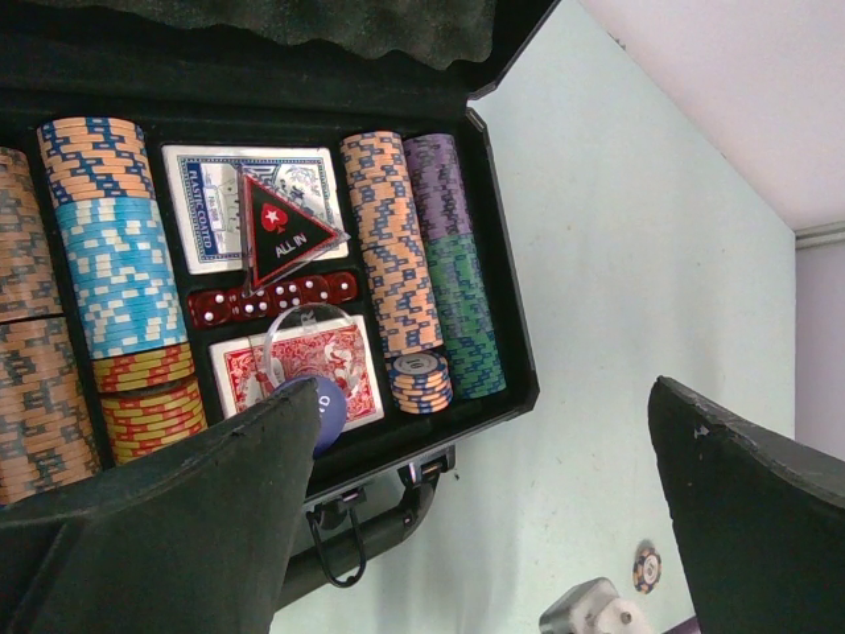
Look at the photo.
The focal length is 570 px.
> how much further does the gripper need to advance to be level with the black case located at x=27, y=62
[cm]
Approx. 13.8 cm.
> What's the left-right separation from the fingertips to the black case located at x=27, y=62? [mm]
I'd say 179 mm to the left.
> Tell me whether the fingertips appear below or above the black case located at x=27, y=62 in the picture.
The fingertips appear below the black case located at x=27, y=62 in the picture.
